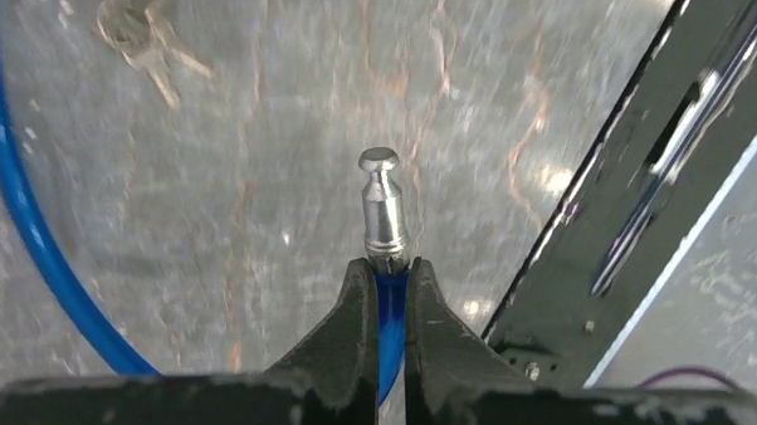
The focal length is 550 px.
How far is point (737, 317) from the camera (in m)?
0.467
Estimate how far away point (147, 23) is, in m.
0.238
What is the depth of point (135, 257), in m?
0.288
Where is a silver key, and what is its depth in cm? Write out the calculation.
Location: (136, 30)
Edge pixels: (135, 2), (177, 108)
Apparent span = √((177 - 135)² + (108 - 2)²) = 114 px
Real span ≈ 4.8 cm
Depth = focal length × real span / apparent span = 550 × 4.8 / 114 = 23.2 cm
